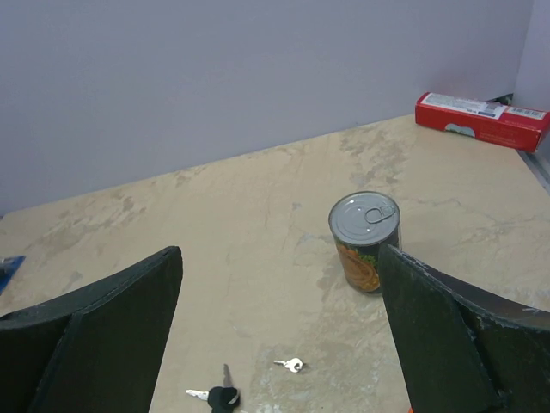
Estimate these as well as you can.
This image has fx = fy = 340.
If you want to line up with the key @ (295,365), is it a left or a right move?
right
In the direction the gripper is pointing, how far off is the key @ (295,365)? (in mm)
~29 mm
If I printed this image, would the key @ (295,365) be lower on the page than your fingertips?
yes
